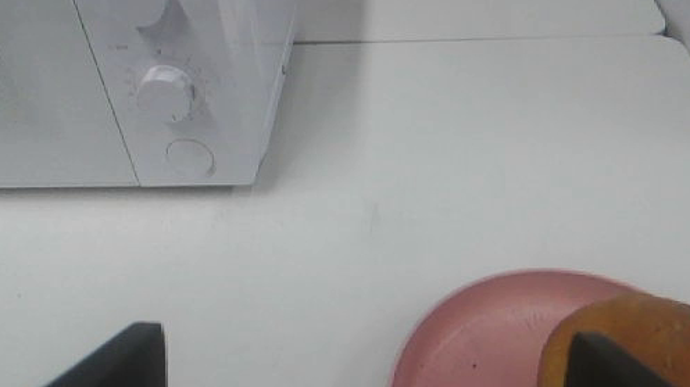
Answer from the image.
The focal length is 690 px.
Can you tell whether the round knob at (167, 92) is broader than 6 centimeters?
no
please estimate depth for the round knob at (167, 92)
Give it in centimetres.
approx. 47.2 centimeters
